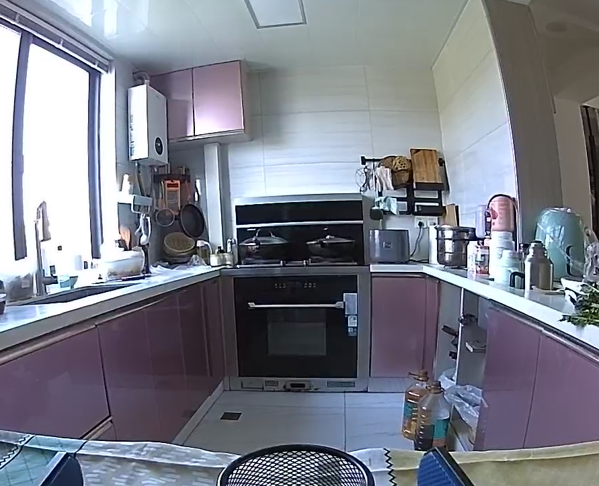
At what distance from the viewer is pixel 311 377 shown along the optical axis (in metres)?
2.471

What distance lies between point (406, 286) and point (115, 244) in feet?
5.749

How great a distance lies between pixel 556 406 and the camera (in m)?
0.769

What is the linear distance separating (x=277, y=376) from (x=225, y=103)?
6.217ft

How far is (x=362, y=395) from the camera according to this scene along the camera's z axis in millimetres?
2393

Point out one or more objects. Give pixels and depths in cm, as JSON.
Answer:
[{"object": "oven", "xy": [297, 330], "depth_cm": 247.1}]

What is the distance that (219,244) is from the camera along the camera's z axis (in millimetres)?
2992

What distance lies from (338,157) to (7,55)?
2.238m

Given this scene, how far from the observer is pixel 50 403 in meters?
0.843

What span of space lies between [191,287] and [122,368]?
853 mm

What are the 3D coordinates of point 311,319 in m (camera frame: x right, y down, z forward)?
(0.075, 0.461, 2.463)

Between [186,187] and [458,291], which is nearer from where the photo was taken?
[458,291]

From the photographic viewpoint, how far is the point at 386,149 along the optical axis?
296.1 centimetres

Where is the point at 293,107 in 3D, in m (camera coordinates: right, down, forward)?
(-0.022, -1.035, 3.011)

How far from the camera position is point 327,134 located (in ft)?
9.829

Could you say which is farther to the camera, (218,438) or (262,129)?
(262,129)

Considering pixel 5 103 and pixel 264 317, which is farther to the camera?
pixel 264 317

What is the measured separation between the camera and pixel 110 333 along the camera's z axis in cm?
121.3
